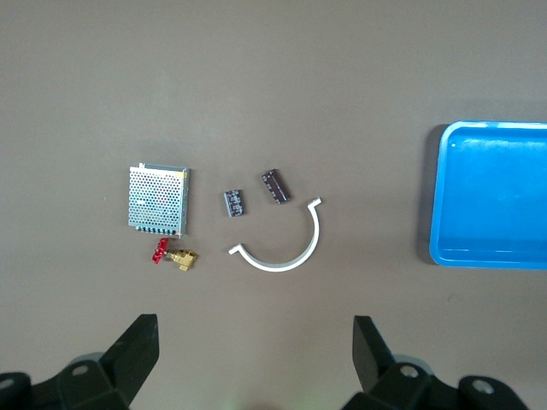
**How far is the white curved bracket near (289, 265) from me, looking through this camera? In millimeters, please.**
633 millimeters

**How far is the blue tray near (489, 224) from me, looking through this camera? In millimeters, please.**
626 millimeters

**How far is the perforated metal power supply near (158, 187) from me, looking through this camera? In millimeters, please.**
600 millimeters

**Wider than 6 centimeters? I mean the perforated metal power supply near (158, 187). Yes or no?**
yes

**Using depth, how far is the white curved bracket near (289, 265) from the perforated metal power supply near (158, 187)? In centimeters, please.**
28 centimeters

